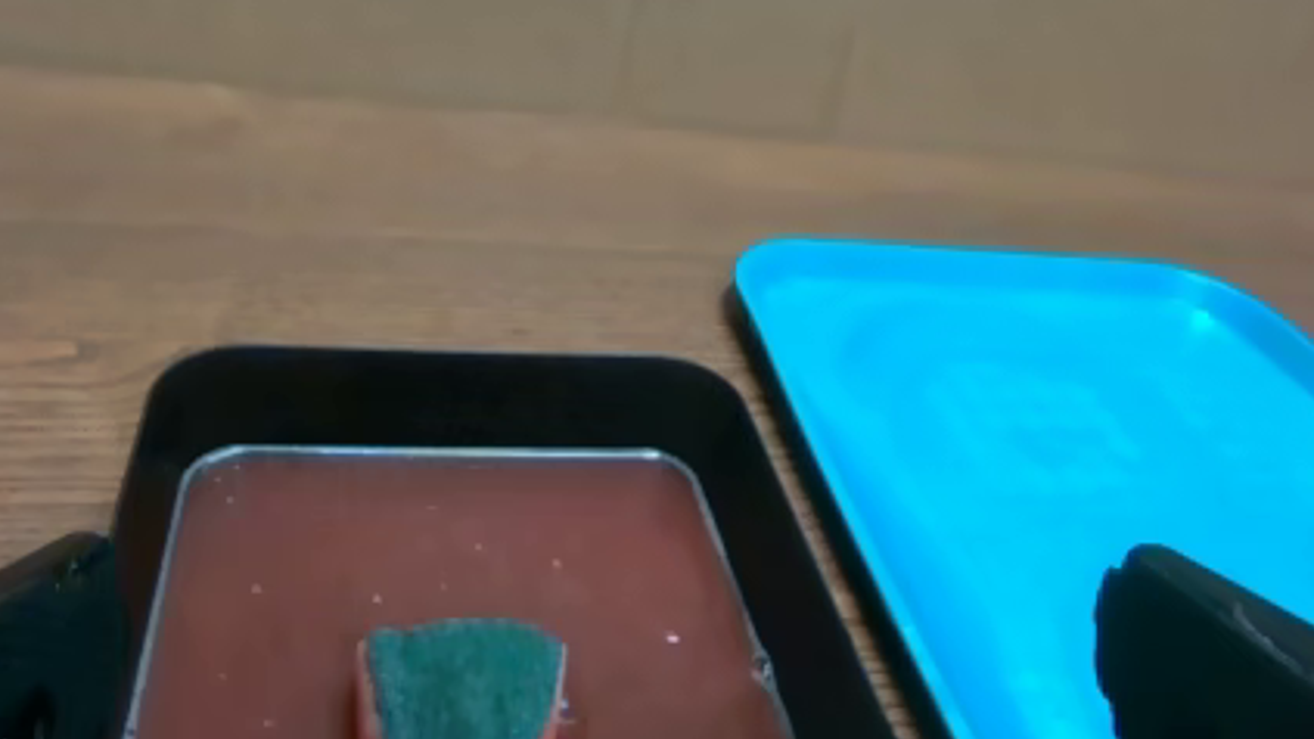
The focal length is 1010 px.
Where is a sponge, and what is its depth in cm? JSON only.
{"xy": [458, 678], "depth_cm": 24.5}
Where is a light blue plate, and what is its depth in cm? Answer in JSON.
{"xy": [1063, 408], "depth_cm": 44.3}
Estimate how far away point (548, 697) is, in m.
0.249
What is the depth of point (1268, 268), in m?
0.616
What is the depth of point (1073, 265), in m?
0.530
